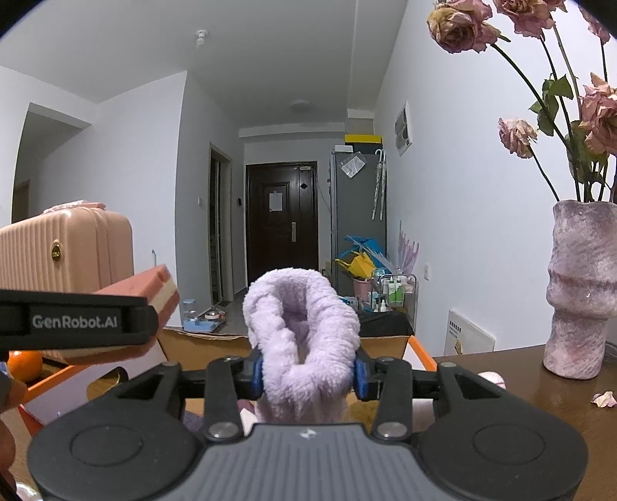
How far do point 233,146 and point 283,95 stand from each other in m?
1.237

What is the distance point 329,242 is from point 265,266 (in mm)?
1124

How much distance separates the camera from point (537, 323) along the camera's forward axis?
602 mm

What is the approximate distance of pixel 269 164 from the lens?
447.7 centimetres

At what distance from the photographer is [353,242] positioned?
8.885 ft

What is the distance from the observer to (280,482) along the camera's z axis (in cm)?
4.1

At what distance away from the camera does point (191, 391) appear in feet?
0.285

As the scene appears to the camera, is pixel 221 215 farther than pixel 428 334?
Yes

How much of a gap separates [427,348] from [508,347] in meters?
0.828

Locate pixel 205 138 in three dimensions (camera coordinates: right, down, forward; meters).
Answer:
(-1.217, -1.639, 2.917)

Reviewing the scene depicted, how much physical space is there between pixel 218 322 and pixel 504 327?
8.530 ft

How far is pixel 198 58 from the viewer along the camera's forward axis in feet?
6.599

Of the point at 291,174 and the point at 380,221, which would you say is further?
the point at 291,174

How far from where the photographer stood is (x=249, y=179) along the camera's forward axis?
4540 mm

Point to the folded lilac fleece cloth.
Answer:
[302,338]

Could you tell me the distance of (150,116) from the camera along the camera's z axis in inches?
89.51

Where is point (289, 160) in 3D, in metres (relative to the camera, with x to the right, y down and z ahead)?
(-0.329, -1.919, 4.421)
